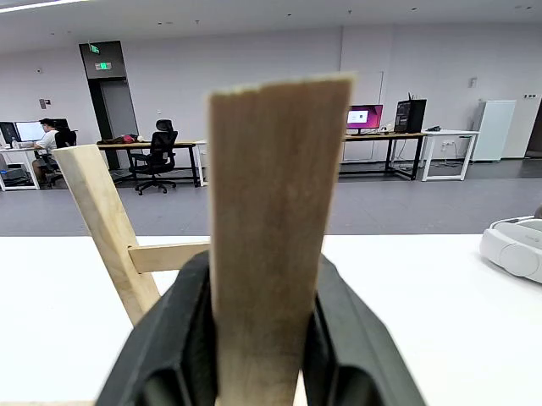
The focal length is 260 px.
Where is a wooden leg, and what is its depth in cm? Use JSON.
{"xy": [81, 164], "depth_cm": 14.4}
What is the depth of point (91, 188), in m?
0.149
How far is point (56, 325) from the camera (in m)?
0.315
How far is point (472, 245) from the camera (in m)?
0.432
